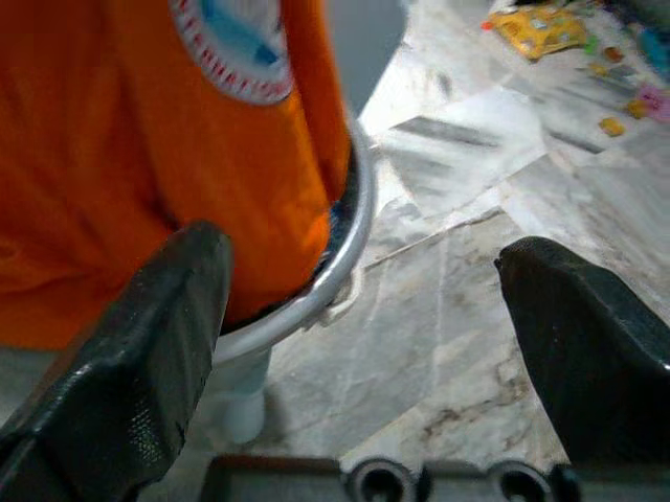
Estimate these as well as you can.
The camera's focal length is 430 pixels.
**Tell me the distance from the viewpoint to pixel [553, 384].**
Approx. 80 millimeters

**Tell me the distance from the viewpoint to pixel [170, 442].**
Approx. 68 millimeters

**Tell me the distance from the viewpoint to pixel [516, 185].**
Approx. 1181 millimeters

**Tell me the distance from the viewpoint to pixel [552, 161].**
Approx. 1270 millimeters

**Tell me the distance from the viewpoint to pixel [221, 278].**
Approx. 94 millimeters

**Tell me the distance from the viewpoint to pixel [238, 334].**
Approx. 226 millimeters

